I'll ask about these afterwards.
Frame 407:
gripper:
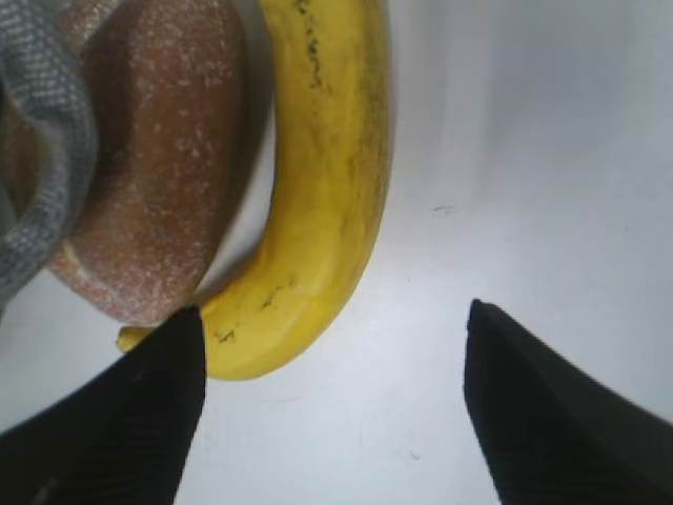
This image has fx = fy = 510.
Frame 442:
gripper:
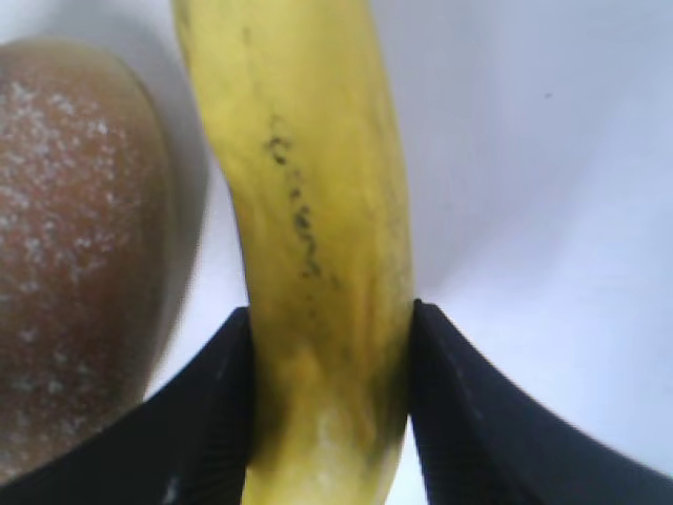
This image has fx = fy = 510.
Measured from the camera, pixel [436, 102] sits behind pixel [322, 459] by 3 cm.
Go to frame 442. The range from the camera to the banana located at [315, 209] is 9 cm.
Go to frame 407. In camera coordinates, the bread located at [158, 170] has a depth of 17 cm.
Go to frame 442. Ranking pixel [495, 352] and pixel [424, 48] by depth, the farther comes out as pixel [495, 352].
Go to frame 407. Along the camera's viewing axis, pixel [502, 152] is 21 cm out.
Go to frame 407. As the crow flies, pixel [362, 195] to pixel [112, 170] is 8 cm.
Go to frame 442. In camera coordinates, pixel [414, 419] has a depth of 11 cm.
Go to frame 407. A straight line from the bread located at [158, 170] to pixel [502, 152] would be 13 cm long.
